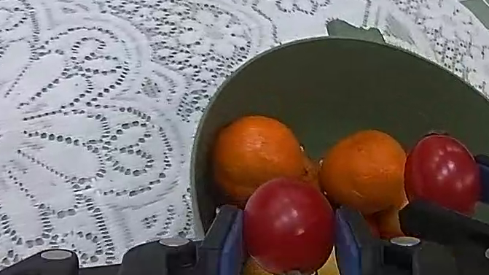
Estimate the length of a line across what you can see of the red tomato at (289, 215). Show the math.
True size ≈ 2.7 cm
Opposite edges: (289, 178), (289, 273)
Size in pixels = 273 - 178 = 95 px
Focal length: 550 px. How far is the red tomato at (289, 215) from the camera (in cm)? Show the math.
Depth = focal length × true size / size in pixels = 550 × 2.7 / 95 = 15.6 cm
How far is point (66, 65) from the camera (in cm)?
33.1
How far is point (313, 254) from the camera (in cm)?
14.5
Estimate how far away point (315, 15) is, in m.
0.444
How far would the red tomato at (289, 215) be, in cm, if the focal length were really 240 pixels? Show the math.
Depth = focal length × true size / size in pixels = 240 × 2.7 / 95 = 6.8 cm
